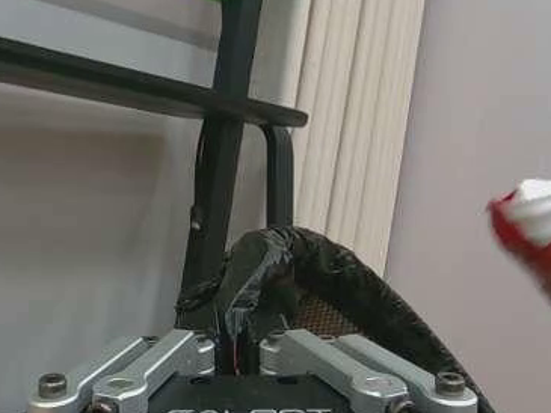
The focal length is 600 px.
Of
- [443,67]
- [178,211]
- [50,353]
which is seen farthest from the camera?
[443,67]

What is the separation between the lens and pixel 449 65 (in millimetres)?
1229

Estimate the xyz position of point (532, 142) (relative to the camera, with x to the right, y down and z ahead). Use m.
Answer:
(0.457, -0.116, 1.129)

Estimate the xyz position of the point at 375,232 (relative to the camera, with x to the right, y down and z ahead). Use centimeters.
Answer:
(19.5, 5.3, 122.7)

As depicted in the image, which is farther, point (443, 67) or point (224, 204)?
point (443, 67)

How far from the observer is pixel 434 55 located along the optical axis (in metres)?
1.247

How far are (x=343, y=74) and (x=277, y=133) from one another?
292 mm

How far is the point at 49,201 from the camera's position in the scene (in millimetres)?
867

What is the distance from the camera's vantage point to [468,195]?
3.939 feet

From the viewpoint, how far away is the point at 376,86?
1154mm

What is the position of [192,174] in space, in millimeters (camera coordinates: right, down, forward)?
(-150, -58, 1060)

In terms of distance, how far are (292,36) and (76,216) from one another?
458 millimetres

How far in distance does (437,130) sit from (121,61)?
2.157 feet

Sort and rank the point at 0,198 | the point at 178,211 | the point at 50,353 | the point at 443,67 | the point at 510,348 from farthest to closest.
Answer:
the point at 443,67 > the point at 510,348 > the point at 178,211 > the point at 50,353 > the point at 0,198

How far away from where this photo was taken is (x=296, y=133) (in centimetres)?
102.3

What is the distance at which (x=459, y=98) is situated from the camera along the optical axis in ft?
3.986

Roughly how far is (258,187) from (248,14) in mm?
287

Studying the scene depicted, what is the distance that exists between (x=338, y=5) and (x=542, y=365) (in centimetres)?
72.2

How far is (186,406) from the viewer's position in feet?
0.517

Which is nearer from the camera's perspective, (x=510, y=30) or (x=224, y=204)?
(x=224, y=204)

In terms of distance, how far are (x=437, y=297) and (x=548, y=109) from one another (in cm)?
40.9

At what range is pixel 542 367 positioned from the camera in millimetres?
1108

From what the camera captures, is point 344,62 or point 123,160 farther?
point 344,62
